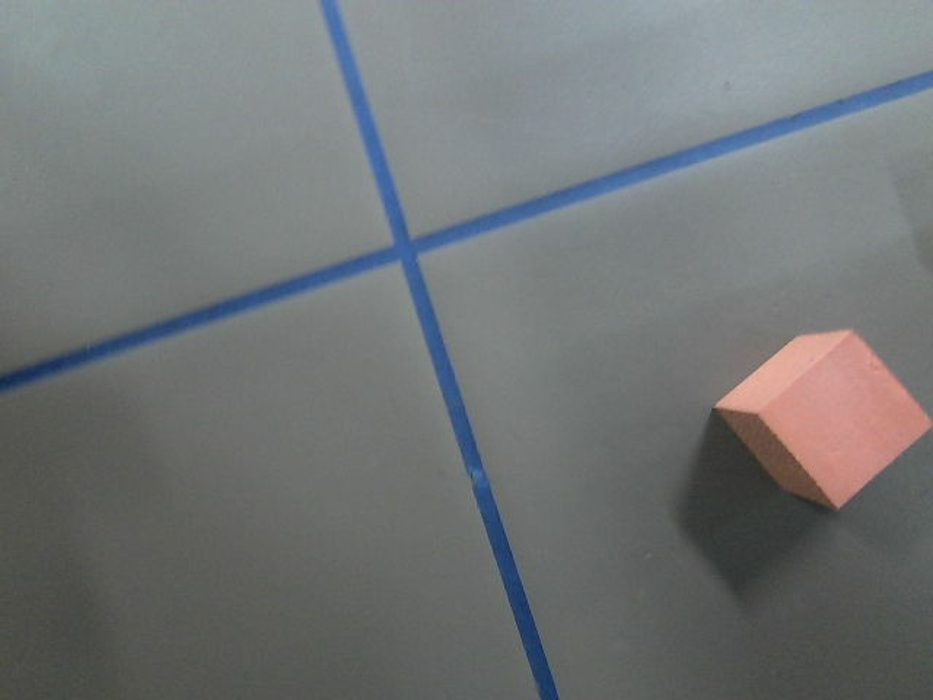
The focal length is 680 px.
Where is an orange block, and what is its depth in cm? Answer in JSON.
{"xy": [824, 414], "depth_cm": 32.0}
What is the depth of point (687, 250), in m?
0.386
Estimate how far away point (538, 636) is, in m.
0.374
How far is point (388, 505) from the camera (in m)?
0.380
